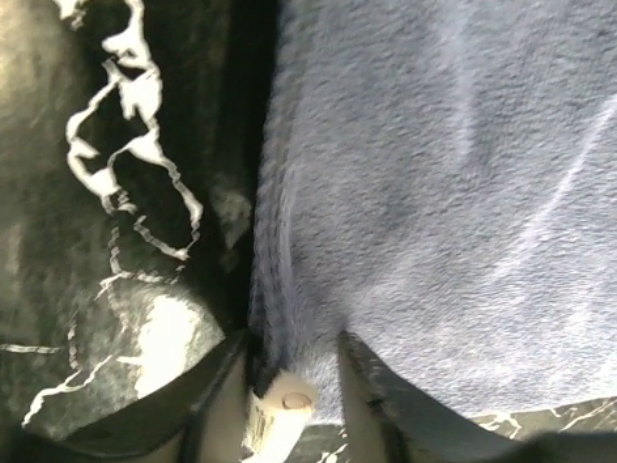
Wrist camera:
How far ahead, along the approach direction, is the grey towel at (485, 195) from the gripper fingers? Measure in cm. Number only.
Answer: 1.6
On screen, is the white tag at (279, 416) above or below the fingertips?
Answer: below
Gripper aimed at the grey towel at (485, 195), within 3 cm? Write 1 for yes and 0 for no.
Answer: 0
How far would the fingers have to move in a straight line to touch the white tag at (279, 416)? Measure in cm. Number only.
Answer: 2.1
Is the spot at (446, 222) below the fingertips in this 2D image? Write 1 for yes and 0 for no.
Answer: 0
